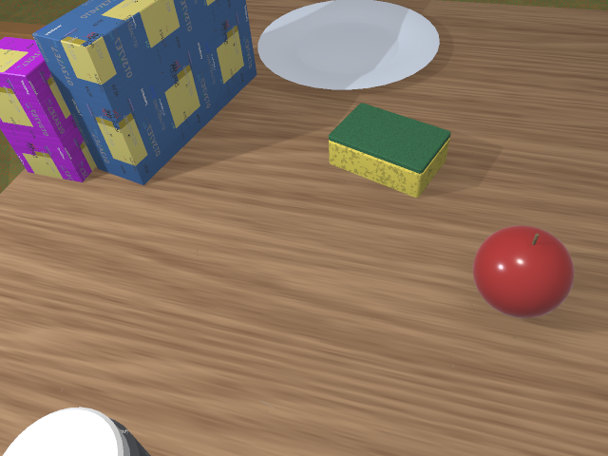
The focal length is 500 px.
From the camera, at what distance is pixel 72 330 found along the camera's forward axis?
0.420m

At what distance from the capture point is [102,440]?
24.5cm

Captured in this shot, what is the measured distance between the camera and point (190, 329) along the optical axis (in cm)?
41.3

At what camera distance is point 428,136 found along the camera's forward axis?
0.499m

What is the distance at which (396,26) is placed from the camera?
717 millimetres

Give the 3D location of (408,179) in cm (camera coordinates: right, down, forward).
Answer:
(10.1, -4.7, 48.3)

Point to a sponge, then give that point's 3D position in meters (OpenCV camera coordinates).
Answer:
[389, 148], at (0.083, -0.077, 0.490)

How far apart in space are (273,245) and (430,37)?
400 mm

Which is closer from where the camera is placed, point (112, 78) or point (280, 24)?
point (112, 78)

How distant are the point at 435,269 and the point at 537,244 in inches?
3.71

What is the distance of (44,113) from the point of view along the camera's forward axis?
478 millimetres

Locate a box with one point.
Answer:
[39,115]

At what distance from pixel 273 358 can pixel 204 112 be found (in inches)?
12.77

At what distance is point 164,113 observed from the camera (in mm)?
529

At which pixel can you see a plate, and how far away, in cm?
(348, 44), 70.0 cm

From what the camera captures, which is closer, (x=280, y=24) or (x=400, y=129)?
(x=400, y=129)

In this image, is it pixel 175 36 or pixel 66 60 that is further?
pixel 175 36

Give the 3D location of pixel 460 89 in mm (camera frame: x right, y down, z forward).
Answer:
(192, -170, 616)

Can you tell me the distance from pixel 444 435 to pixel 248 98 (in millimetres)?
453

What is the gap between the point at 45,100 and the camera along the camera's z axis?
18.68 inches
